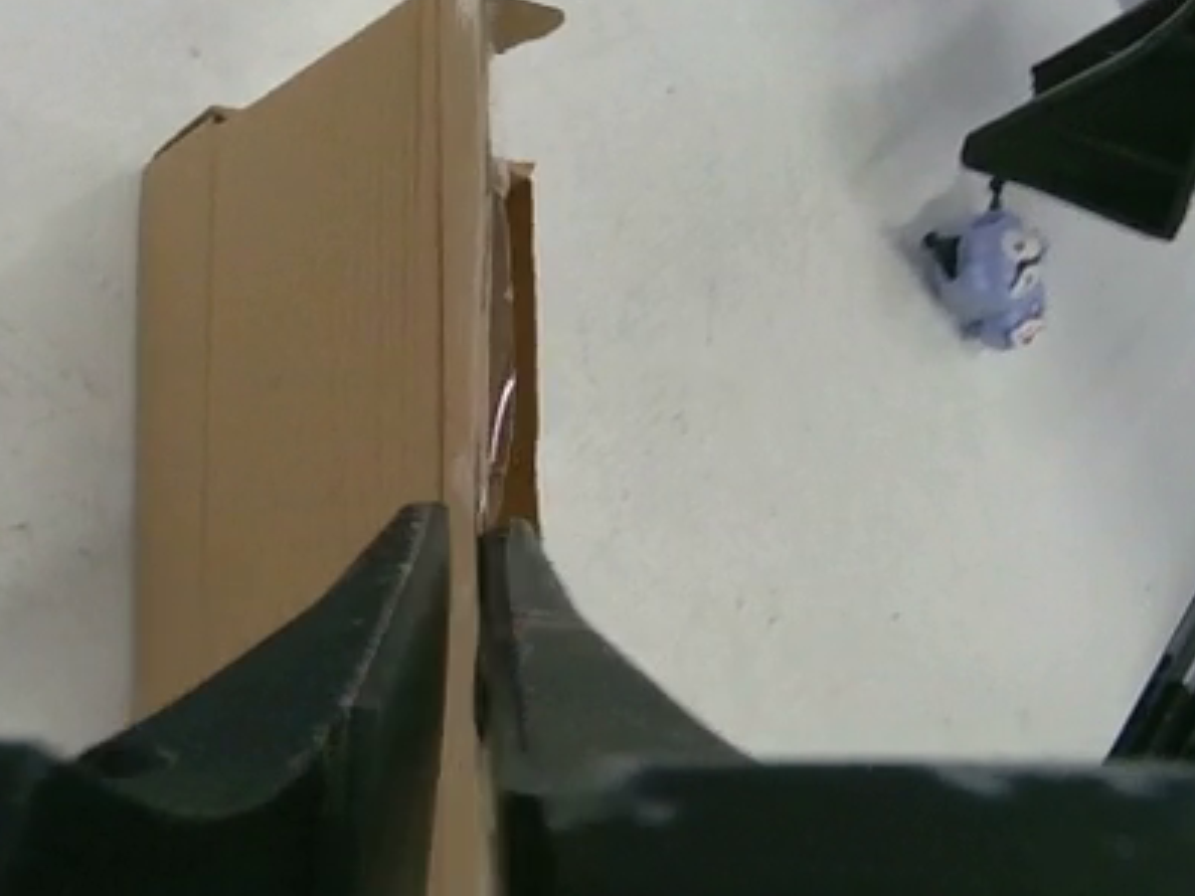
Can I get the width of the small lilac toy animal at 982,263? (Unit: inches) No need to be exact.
2 inches
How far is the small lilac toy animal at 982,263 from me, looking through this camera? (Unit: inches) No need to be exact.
19 inches
